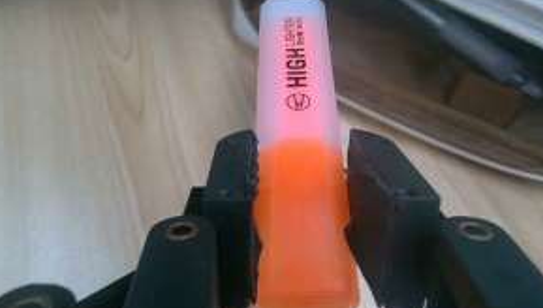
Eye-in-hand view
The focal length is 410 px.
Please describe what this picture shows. A black two-jaw gripper is positioned around a pink and orange highlighter above a light wood-grain surface, with a partly visible container holding other items in the background.
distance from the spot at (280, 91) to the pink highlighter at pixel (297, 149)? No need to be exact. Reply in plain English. As the crow flies, the spot at (280, 91) to the pink highlighter at pixel (297, 149) is 2 cm.
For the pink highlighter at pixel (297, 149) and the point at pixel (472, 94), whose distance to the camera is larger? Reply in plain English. Seen from the camera, of the pink highlighter at pixel (297, 149) and the point at pixel (472, 94) the further one is the point at pixel (472, 94).
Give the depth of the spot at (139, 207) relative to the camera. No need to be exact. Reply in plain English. The spot at (139, 207) has a depth from the camera of 18 cm.
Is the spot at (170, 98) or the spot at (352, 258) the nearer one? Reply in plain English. Out of the spot at (170, 98) and the spot at (352, 258), closest to the camera is the spot at (352, 258).
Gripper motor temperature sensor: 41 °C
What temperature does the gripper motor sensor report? 41 °C.
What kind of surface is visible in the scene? A light wood-grain surface.
